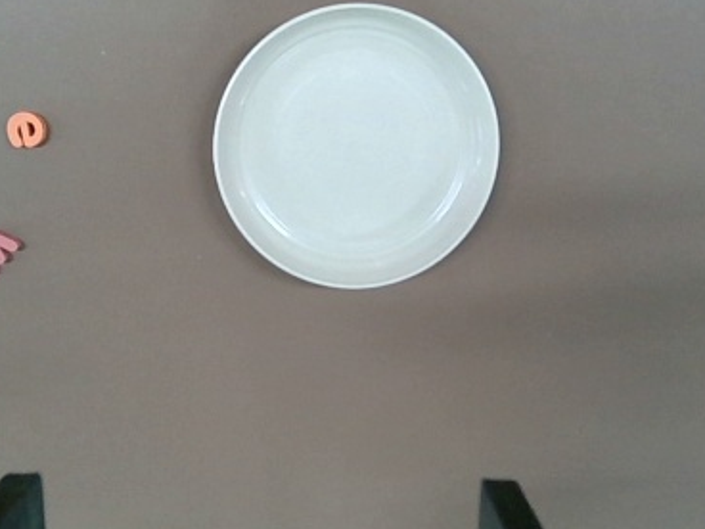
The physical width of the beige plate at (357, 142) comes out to 19.9 centimetres.
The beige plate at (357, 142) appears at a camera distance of 53.3 centimetres.
